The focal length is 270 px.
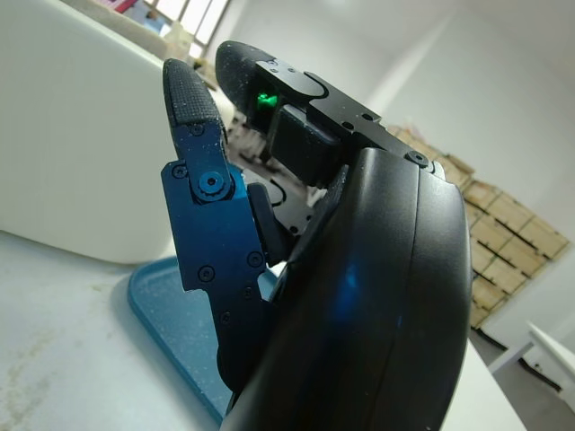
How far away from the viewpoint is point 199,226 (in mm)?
72

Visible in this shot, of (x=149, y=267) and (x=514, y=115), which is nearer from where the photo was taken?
(x=149, y=267)

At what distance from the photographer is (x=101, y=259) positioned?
24.5cm

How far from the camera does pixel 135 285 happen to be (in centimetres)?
23.9

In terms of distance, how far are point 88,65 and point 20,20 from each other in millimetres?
40

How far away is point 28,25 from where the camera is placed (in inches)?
6.00

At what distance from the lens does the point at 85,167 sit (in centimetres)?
20.5

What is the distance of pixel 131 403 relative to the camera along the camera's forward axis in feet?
0.568

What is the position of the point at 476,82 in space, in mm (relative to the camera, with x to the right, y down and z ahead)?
(2049, -1328, 2752)

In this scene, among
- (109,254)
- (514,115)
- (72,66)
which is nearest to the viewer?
(72,66)

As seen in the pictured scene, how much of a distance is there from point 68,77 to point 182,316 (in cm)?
20.2

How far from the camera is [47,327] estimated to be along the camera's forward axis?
0.181 metres

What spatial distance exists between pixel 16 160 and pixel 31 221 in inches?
2.02

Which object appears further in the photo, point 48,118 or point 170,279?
point 170,279

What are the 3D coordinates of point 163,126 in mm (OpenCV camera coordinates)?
(-86, -63, 201)

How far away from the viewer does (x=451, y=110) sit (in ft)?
9.461

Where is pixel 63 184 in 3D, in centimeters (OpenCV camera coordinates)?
(-16.6, -2.0, 20.7)

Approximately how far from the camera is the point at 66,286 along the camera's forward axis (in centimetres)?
21.2

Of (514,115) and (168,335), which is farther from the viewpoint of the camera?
(514,115)

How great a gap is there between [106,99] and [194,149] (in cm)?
15.7

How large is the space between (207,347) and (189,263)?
198mm

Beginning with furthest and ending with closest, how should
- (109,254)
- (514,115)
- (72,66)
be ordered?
(514,115), (109,254), (72,66)

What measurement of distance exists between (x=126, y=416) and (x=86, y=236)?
143mm
